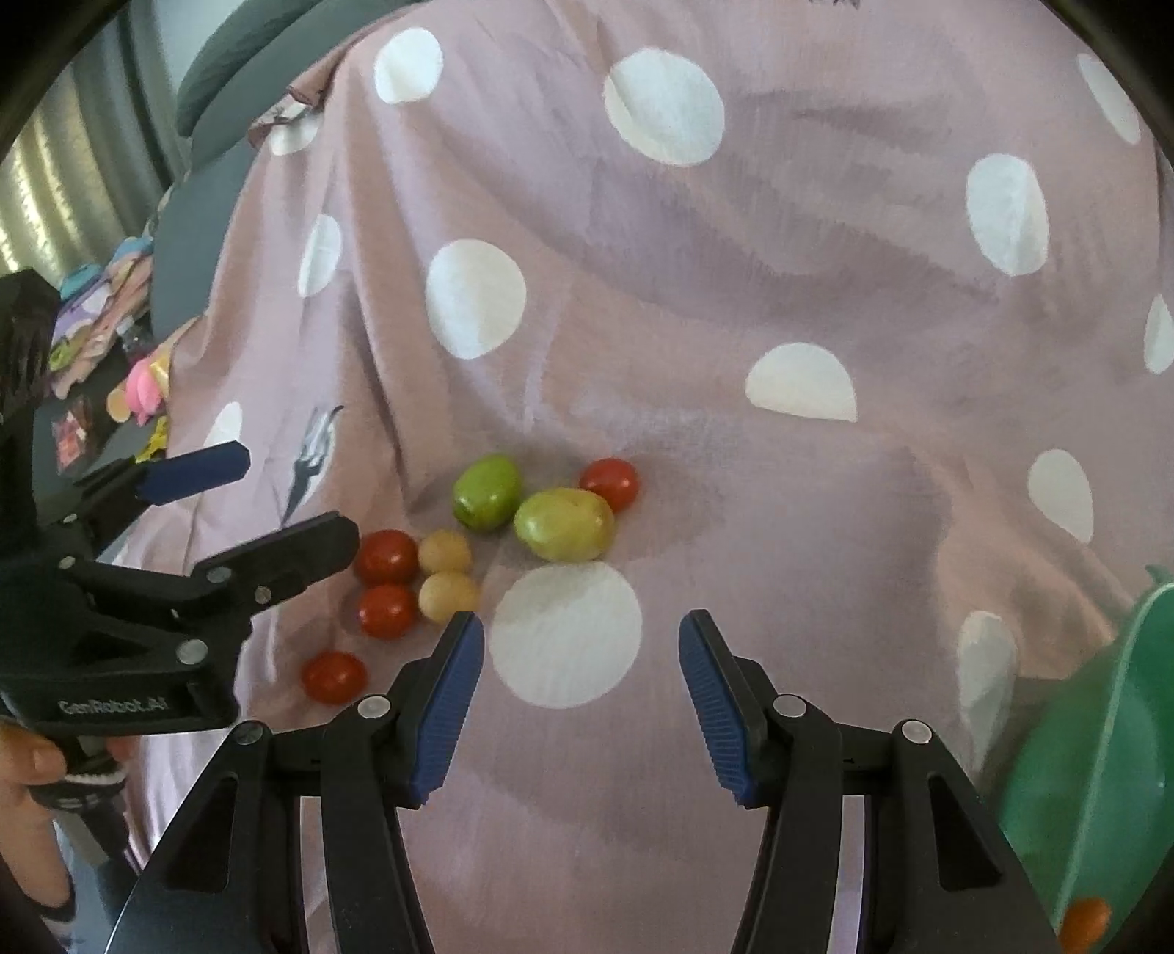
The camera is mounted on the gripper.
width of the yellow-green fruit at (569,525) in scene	1.8 inches.
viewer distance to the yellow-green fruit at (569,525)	7.6 inches.
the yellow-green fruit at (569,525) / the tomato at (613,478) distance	1.4 inches.
